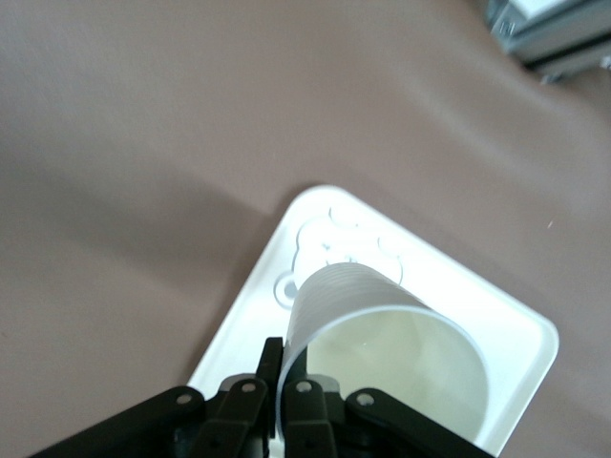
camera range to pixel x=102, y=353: 27.3 centimeters
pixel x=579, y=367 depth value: 38.9 centimeters
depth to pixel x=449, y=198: 32.5 centimeters
